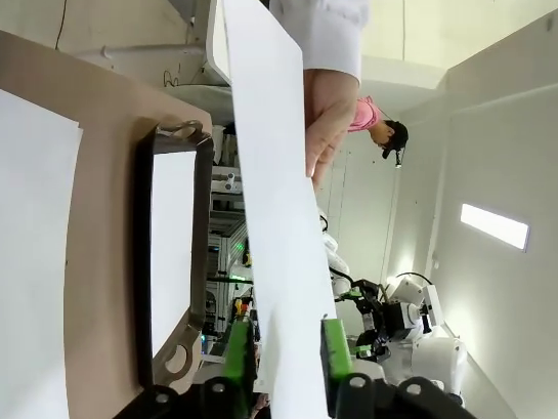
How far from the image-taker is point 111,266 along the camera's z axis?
0.377 meters

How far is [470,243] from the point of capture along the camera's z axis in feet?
9.147

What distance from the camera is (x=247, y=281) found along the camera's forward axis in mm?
2277

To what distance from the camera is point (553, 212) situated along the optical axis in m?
1.743

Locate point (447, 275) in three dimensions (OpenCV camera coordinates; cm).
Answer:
(157.3, 59.5, 316.2)

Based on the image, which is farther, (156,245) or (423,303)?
(423,303)

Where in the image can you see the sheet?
(281, 242)

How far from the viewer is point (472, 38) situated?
4.082 metres

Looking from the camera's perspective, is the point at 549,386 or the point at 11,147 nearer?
the point at 11,147

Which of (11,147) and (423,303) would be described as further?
(423,303)

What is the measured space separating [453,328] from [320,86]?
3239mm

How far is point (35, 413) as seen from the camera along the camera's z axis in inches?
8.89

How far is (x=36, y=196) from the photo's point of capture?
0.789 feet

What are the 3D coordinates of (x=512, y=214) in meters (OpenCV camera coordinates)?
(1.605, 0.019, 2.197)

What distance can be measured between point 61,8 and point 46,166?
1403 mm

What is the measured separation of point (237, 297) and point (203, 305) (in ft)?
5.543

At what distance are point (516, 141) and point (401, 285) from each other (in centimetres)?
211.5

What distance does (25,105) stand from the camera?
21.3 cm
